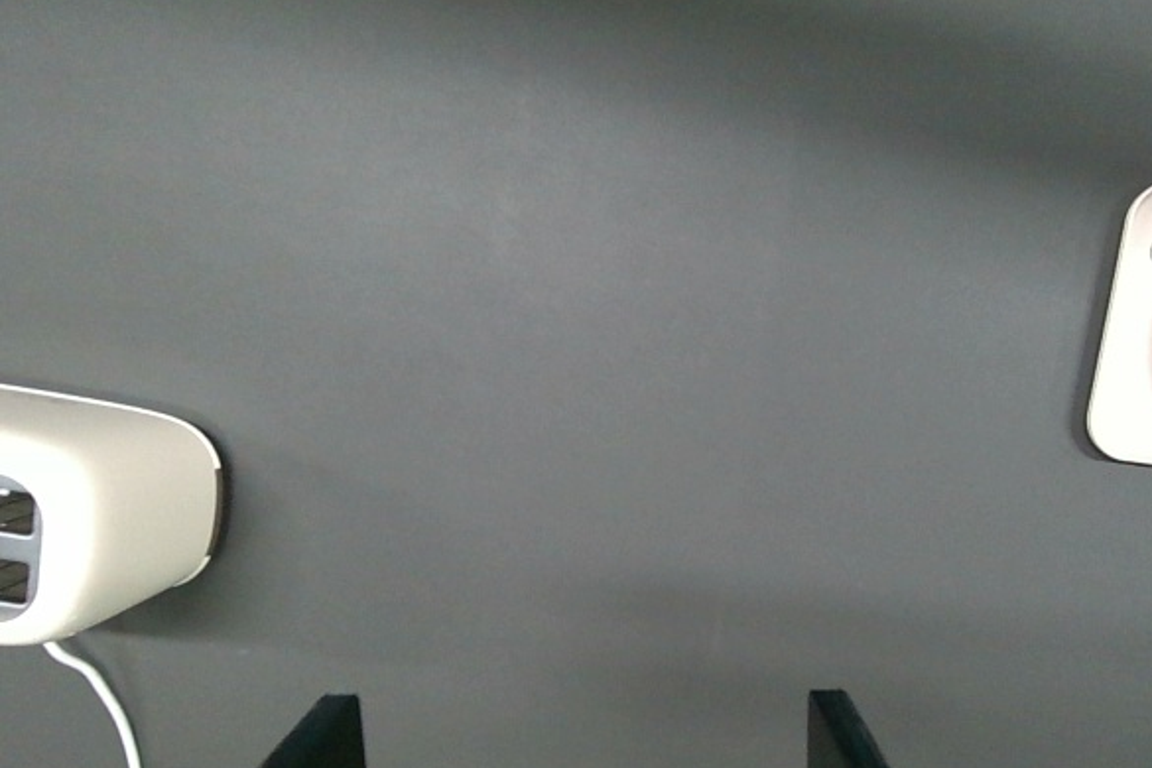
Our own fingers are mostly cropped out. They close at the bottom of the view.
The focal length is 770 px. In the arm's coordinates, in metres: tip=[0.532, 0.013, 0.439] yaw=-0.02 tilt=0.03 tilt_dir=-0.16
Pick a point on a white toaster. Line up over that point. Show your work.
White toaster: pixel (99, 514)
Going straight down, the gripper lands at: (610, 480)
Gap right in the picture ≈ -0.301 m
Gap up in the picture ≈ 0.007 m (as if seen from straight overhead; perspective puts the point's pixel below the landing spot)
Picture right, in the arm's axes = (cos(yaw), sin(yaw)) = (cos(-0.02), sin(-0.02)) = (1.000, -0.020)
Picture up, in the arm's axes = (-sin(yaw), cos(yaw)) = (0.020, 1.000)
Move = gap right × picture right + gap up × picture up = -0.301 × (1.000, -0.020) + 0.007 × (0.020, 1.000) = (-0.301, 0.013) m
Target = tip + move = (0.532, 0.013) + (-0.301, 0.013) = (0.231, 0.026) m
Distance to move = √((-0.301)² + 0.013²) = 0.301 m
Already lined up (within 0.02 m)? 0.301 ≥ 0.02, so no
